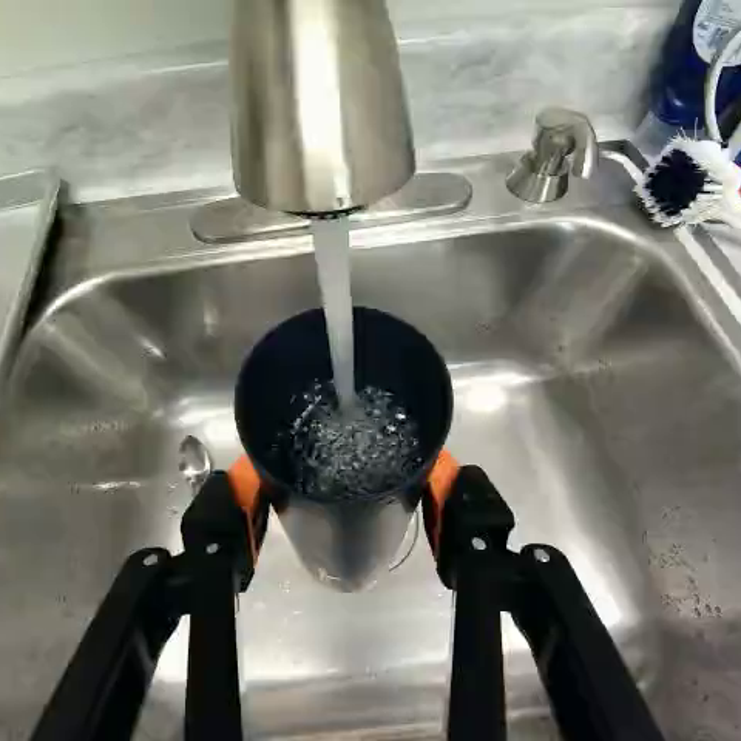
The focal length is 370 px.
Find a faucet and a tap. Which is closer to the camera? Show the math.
Faucet: pixel (528, 184), depth ≈ 33.1 cm
Tap: pixel (321, 135), depth ≈ 9.0 cm
Depths: 9.0 < 33.1
Closer: tap
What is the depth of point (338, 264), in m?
0.126
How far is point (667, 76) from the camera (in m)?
0.317
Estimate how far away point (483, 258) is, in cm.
34.6
